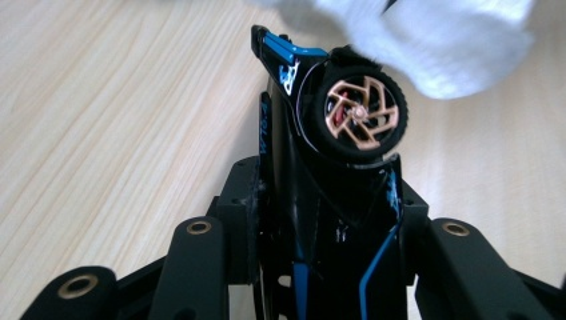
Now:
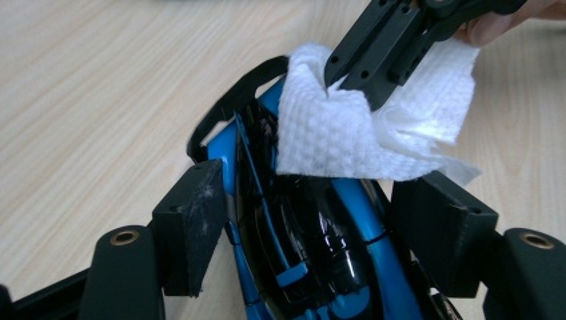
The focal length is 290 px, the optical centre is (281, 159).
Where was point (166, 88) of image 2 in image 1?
[193, 100]
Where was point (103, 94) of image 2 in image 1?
[132, 114]
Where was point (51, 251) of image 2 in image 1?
hidden
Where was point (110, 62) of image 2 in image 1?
[131, 77]
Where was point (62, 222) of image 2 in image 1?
[121, 255]
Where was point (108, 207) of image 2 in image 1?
[162, 235]
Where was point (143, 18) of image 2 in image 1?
[154, 21]
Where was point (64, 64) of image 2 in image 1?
[87, 85]
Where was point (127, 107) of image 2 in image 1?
[158, 126]
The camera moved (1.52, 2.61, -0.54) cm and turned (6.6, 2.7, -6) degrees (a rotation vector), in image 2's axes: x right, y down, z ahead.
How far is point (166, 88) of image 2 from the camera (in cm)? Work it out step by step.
Same point in image 1: (193, 100)
Lens distortion: small
With the camera's turn undone = (193, 100) rotated by (-6.6, -2.7, 6) degrees = (185, 124)
Parallax in y = 124 - 88 = 36 px
Pixels from centre = 124 - 159 = -35 px
Depth = (focal length × move down - pixels from centre × move ahead) / parallax = (290 × 2.61 - (-35) × (-0.54)) / 36 = (756.9 - 18.9) / 36 = 738 / 36 = 20.5 cm
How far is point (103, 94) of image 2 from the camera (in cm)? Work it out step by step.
Same point in image 1: (132, 114)
Lens distortion: small
With the camera's turn undone = (132, 114) rotated by (-6.6, -2.7, 6) degrees = (121, 131)
Parallax in y = 131 - 94 = 37 px
Pixels from centre = 131 - 159 = -28 px
Depth = (focal length × move down - pixels from centre × move ahead) / parallax = (290 × 2.61 - (-28) × (-0.54)) / 37 = (756.9 - 15.12) / 37 = 741.78 / 37 = 20.0 cm
